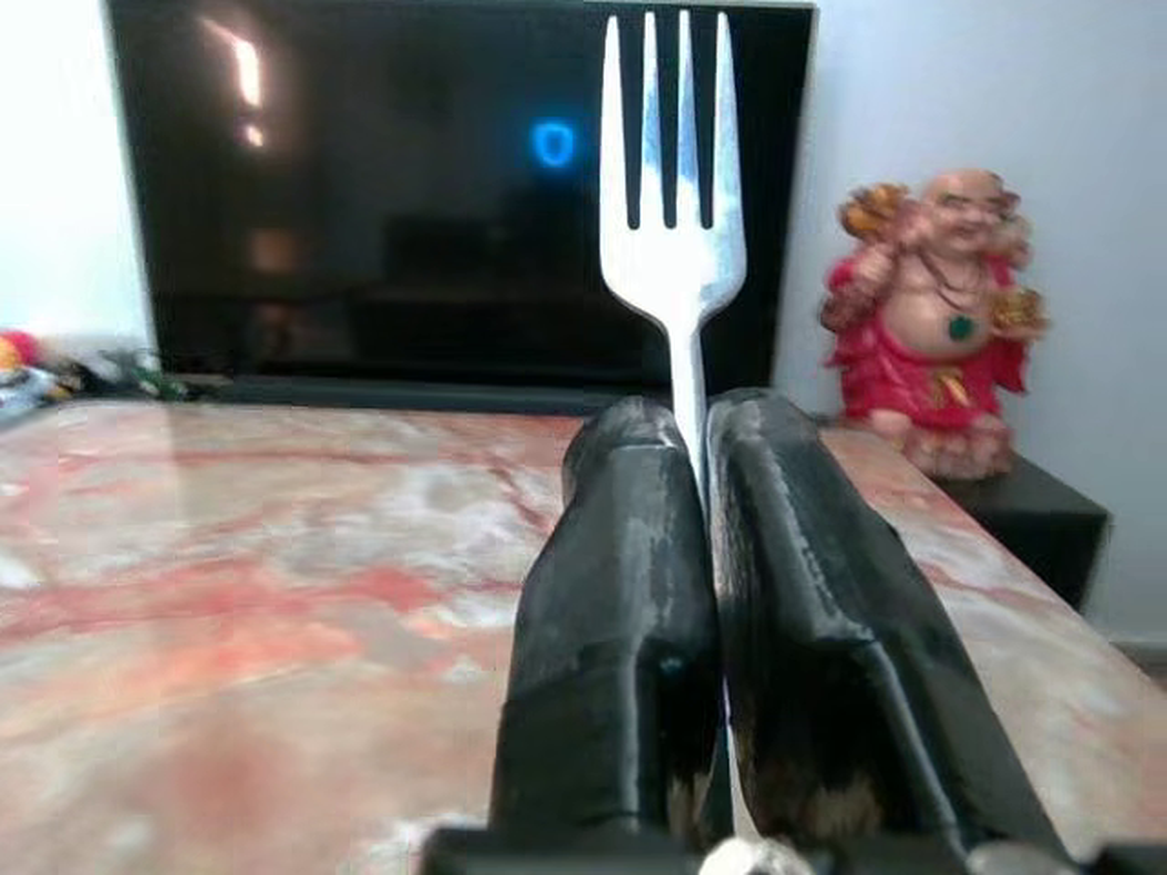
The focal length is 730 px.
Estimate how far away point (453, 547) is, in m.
0.49
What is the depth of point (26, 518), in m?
0.51
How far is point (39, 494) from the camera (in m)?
0.55
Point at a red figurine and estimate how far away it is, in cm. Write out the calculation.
Pixel: (934, 319)
Opposite edges: (910, 192), (962, 479)
Size in the image = sqrt((962 - 910)^2 + (479 - 192)^2) = 292 px
Actual size: about 44.3 cm
Depth = focal length * actual size / size in the image = 730 * 44.3 / 292 = 110.7 cm
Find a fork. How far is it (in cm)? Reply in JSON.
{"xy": [675, 274], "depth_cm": 11.2}
